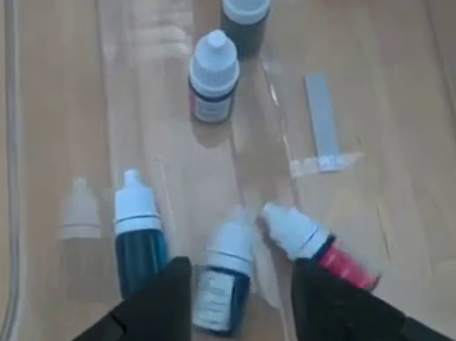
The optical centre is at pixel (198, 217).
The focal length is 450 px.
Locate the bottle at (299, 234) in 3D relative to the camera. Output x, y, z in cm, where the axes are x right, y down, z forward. [3.8, 0.7, 16.4]
